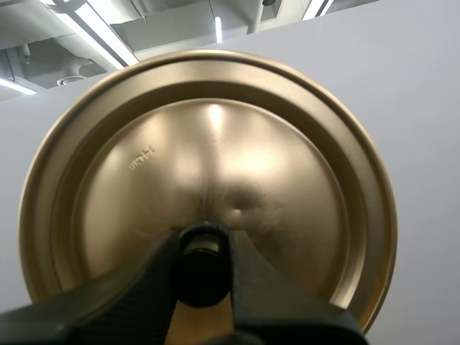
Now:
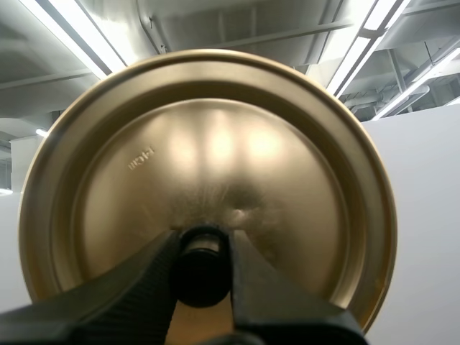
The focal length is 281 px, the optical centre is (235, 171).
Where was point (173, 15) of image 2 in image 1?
out of view
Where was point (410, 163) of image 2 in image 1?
[405, 54]
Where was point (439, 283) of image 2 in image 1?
[428, 187]
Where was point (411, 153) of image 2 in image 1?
[407, 42]
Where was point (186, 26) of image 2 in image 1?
out of view
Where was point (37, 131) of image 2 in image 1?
out of view
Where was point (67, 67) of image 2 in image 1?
out of view
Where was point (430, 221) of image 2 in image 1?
[424, 120]
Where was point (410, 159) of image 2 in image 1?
[406, 49]
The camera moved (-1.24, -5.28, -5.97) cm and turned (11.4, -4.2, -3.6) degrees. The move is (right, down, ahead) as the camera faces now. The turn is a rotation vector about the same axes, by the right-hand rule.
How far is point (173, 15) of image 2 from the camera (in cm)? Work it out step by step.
Match in image 1: out of view, so can't triangulate
Estimated depth ~ 188.4 cm
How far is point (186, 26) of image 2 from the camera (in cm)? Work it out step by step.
Match in image 1: out of view, so can't triangulate
Estimated depth ~ 199.4 cm
